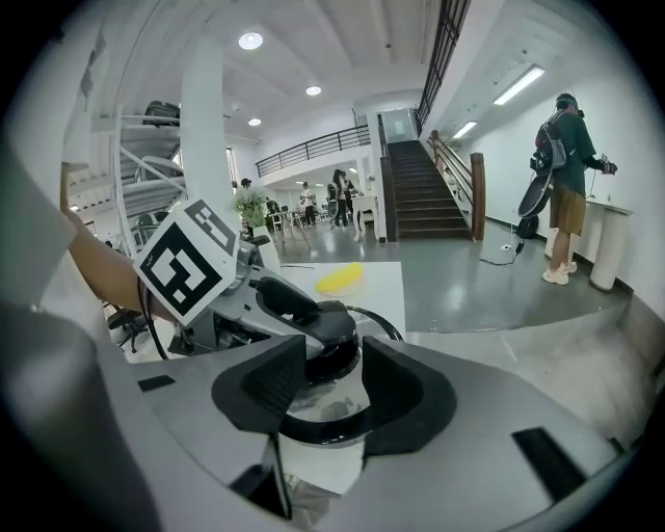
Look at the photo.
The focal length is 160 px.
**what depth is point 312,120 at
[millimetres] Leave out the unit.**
5411

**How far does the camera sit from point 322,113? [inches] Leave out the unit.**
206.5

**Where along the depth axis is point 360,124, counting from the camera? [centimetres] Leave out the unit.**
527.2

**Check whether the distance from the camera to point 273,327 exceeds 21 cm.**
No.

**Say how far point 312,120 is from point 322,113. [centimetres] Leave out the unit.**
51.9

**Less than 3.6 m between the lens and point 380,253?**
Yes.

